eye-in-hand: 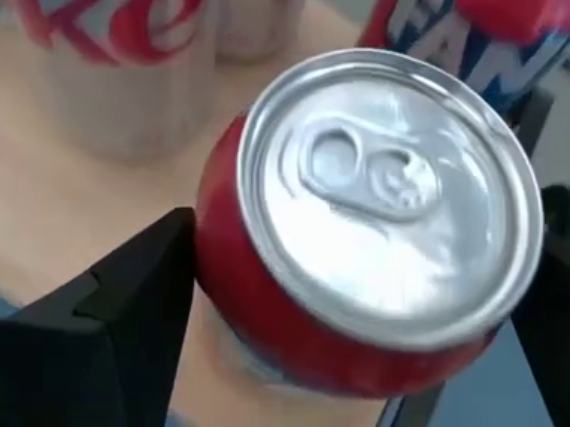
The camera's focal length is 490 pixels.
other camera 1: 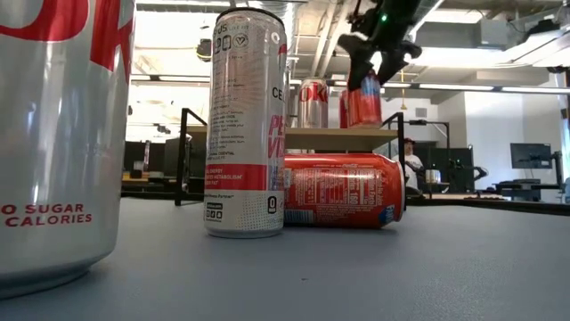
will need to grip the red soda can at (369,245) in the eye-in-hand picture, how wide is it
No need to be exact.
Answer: It measures about 0.06 metres.
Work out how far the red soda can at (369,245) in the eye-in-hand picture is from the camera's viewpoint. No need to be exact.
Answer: About 0.08 metres from the camera.
